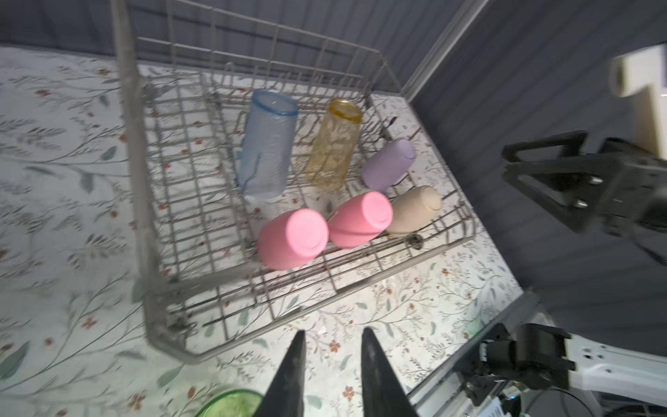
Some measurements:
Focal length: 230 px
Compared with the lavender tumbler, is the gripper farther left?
yes
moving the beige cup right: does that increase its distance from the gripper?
yes
